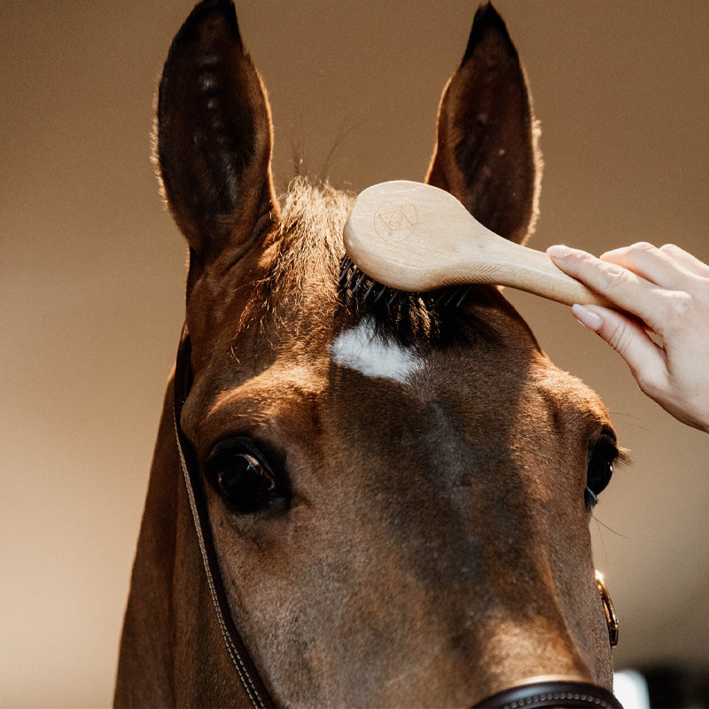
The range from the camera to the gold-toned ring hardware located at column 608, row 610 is 31.3 inches.
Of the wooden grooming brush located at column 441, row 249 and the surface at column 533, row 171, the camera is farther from the surface at column 533, row 171.
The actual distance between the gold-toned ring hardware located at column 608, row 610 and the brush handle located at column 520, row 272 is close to 9.9 inches.
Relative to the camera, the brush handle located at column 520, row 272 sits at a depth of 28.2 inches.
